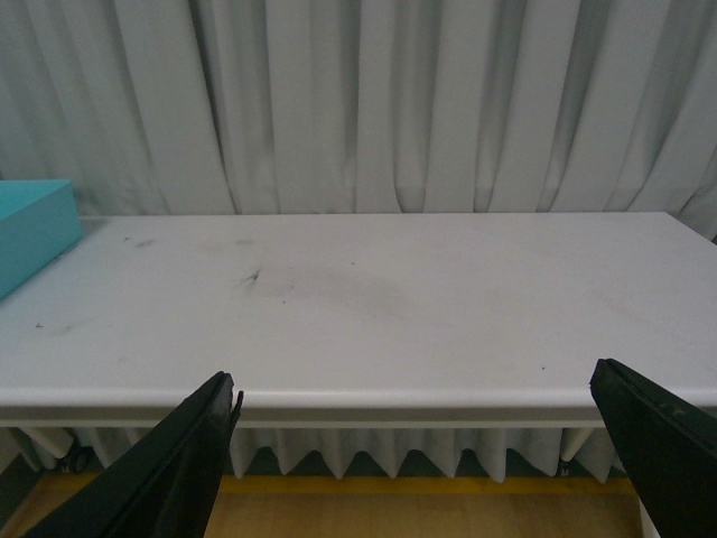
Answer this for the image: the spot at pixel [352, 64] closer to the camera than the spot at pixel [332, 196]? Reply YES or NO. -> YES
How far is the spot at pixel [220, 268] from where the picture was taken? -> 63.1 centimeters
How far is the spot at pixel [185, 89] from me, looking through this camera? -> 65.3 centimeters
